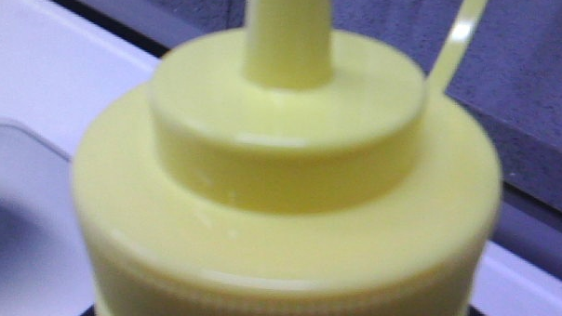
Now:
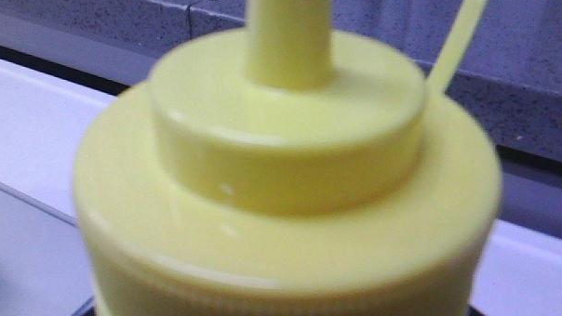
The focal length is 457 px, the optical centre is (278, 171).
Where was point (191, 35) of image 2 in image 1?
[229, 15]
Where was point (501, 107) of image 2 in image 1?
[502, 146]
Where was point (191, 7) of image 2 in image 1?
out of view
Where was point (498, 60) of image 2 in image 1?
[509, 100]
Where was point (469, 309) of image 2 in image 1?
on the gripper
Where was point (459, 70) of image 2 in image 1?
[474, 106]
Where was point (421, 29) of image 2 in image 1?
hidden
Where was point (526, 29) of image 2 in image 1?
[539, 66]
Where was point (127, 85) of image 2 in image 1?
[153, 43]
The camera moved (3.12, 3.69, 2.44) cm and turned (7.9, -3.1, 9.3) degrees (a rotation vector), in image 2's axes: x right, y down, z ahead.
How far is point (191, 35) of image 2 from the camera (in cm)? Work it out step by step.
Match in image 1: (229, 15)
Lens distortion: small
Without the rotation = (229, 15) rotated by (-7.9, 3.1, -9.3) degrees = (237, 90)
Parallax in y = 90 - 35 = 55 px
Pixels from centre = 90 - 171 = -81 px
Depth = (focal length · move down - pixels from centre · move ahead) / parallax = (457 · 3.69 - (-81) · 2.44) / 55 = (1686.33 - (-197.64)) / 55 = 1883.97 / 55 = 34.3 cm
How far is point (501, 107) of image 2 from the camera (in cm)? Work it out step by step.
Match in image 1: (502, 146)
Lens distortion: small
Without the rotation = (502, 146) rotated by (-7.9, 3.1, -9.3) degrees = (530, 170)
Parallax in y = 170 - 107 = 63 px
Pixels from centre = 170 - 171 = -1 px
Depth = (focal length · move down - pixels from centre · move ahead) / parallax = (457 · 3.69 - (-1) · 2.44) / 63 = (1686.33 - (-2.44)) / 63 = 1688.77 / 63 = 26.8 cm
